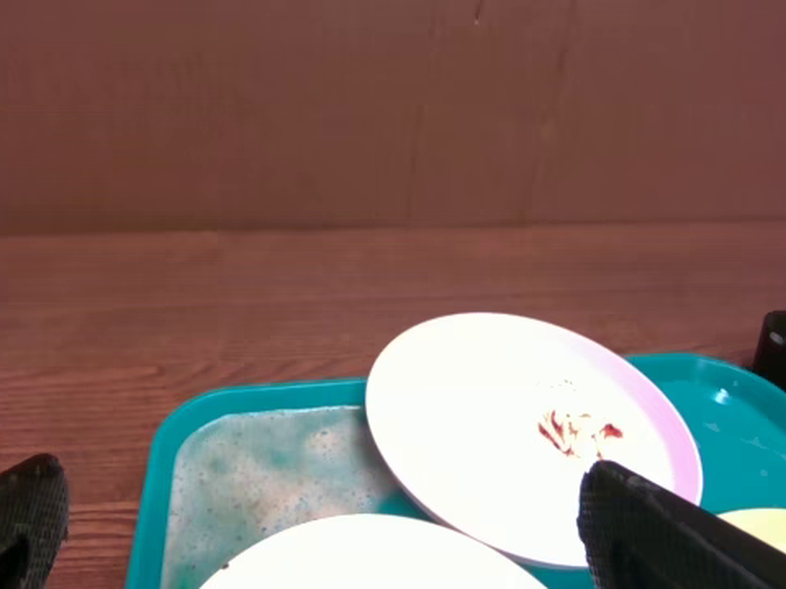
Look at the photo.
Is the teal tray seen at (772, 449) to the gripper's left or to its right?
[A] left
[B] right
[B]

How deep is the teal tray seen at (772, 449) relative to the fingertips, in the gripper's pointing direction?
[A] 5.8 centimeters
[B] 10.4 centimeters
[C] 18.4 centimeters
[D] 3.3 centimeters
[C]

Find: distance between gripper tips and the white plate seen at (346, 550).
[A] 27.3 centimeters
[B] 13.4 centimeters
[B]

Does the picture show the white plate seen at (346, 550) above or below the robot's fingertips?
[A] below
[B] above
[A]

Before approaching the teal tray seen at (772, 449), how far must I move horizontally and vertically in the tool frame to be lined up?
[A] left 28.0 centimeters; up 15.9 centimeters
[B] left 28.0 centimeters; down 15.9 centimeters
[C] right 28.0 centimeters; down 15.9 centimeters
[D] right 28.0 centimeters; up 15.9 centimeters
[C]

